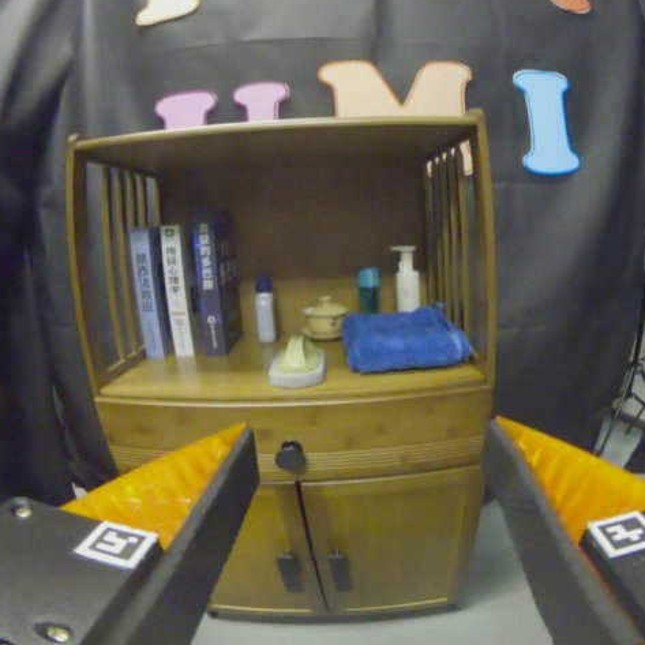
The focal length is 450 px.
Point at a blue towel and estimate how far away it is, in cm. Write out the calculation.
Pixel: (398, 341)
Opposite edges: (344, 345), (462, 333)
Size in pixels = √((462 − 344)² + (345 − 333)²) = 119 px
Physical size ≈ 18.3 cm
Depth = focal length × physical size ÷ size in pixels = 450 × 18.3 ÷ 119 = 69.2 cm
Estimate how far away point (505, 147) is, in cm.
105.3
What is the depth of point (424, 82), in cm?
102.5
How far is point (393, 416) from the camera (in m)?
0.587
